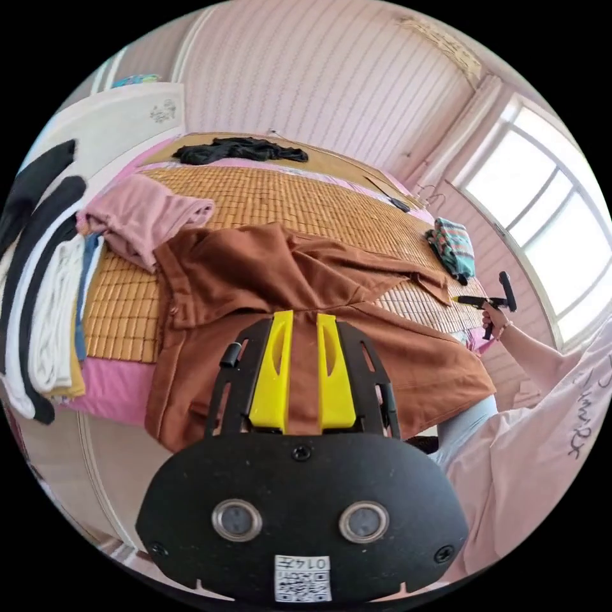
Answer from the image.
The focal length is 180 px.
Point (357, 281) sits 449 millimetres from the camera.
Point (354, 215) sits 666 millimetres from the camera.
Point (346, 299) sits 371 millimetres from the camera.
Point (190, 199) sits 350 millimetres from the camera.
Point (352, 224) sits 618 millimetres from the camera.
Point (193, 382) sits 224 millimetres from the camera.
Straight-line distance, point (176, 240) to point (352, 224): 574 millimetres.
